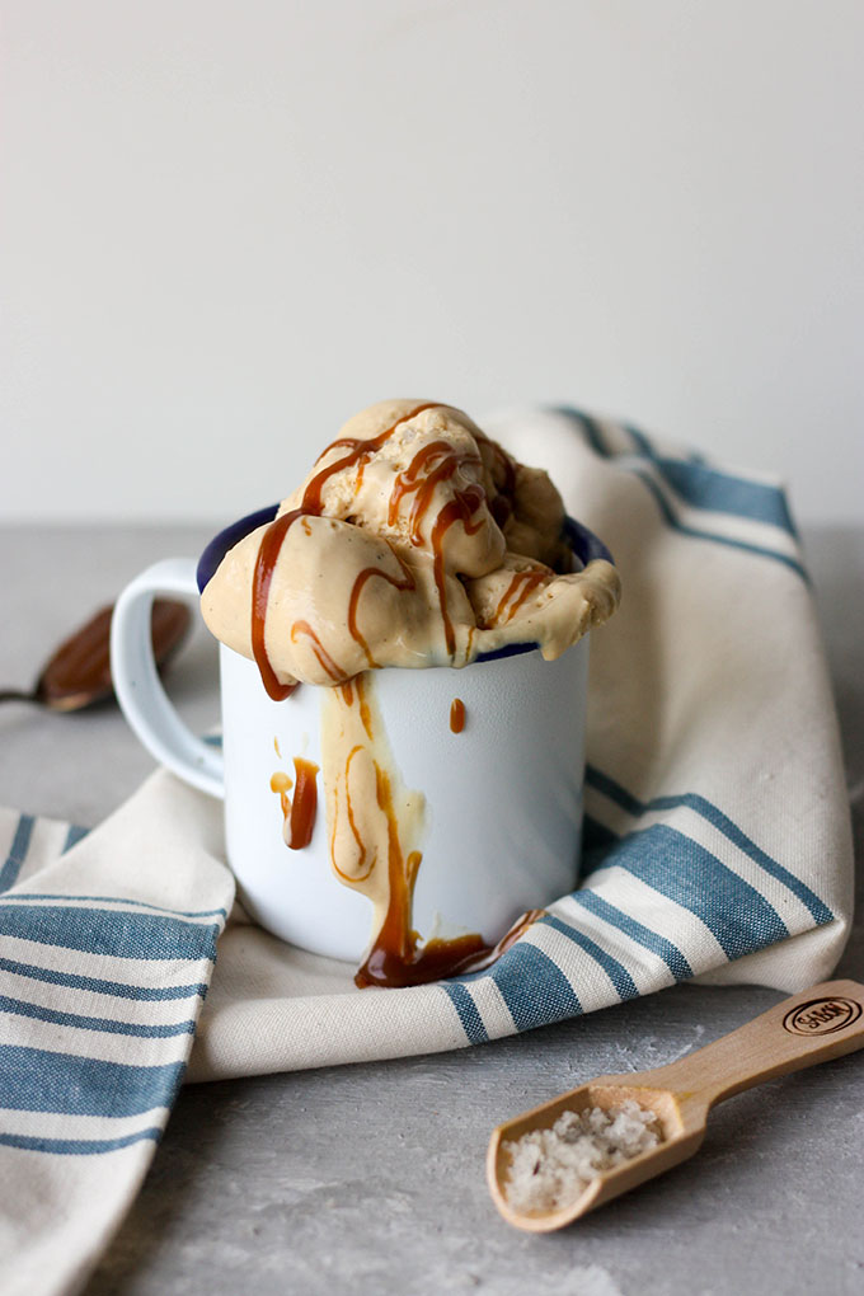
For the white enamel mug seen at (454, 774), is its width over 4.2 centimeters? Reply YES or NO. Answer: YES
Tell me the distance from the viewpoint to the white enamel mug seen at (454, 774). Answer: Somewhere near 40.1 centimeters.
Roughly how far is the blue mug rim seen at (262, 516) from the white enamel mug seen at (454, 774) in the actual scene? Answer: Straight line: 7.4 centimeters.
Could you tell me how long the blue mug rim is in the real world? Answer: I make the blue mug rim about 8.8 centimeters.
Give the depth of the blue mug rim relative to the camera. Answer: Depth: 43.0 centimeters.
